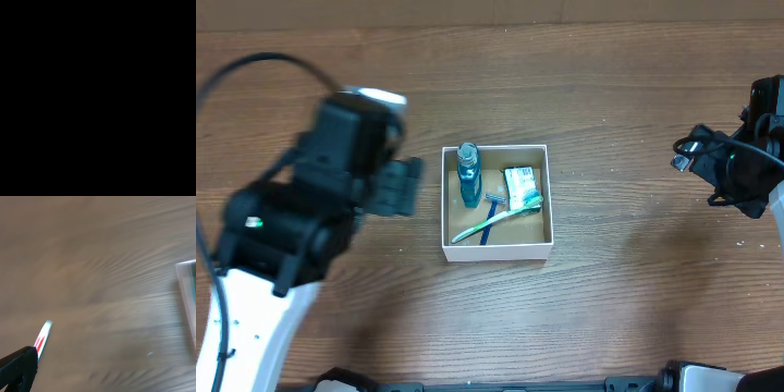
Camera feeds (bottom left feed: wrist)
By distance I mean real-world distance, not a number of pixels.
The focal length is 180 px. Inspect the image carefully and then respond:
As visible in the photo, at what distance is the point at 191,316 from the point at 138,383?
0.615 ft

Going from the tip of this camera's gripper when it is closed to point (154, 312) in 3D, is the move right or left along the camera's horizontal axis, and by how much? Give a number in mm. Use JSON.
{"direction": "right", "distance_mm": 120}

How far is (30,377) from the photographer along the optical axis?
0.10 metres

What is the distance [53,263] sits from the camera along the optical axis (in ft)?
1.69

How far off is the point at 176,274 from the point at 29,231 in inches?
17.83

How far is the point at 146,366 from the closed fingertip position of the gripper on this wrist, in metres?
0.33

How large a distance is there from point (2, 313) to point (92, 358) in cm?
29.5

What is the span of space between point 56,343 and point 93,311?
124mm

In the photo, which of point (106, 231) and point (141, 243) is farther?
point (106, 231)

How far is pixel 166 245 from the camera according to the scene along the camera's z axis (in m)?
0.42

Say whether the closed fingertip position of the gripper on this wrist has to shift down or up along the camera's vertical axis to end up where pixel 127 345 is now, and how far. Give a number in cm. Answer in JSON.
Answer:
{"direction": "down", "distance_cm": 8.4}

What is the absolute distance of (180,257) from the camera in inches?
15.74

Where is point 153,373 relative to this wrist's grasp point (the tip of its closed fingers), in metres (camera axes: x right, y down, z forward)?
(0.109, 0.139, 0.276)

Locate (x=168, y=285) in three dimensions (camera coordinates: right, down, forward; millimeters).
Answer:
(165, -20, 396)

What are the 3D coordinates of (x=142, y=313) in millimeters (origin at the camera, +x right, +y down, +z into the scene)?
(104, 45, 404)

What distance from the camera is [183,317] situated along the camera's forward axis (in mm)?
371

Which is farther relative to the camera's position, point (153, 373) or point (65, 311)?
point (65, 311)

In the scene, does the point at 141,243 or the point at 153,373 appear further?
the point at 141,243

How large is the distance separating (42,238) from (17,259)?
98 mm

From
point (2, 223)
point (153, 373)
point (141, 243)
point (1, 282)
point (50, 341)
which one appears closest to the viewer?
point (153, 373)

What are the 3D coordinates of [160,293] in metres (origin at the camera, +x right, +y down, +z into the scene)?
(0.146, -0.001, 0.399)

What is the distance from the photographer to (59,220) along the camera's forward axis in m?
0.54

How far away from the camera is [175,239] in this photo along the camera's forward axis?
0.41 meters

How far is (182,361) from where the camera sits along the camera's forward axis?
13.99 inches

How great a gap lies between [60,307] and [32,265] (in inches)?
6.21

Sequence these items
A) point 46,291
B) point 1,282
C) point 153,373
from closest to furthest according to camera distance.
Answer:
point 153,373 → point 46,291 → point 1,282

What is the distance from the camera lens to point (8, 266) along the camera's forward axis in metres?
0.57
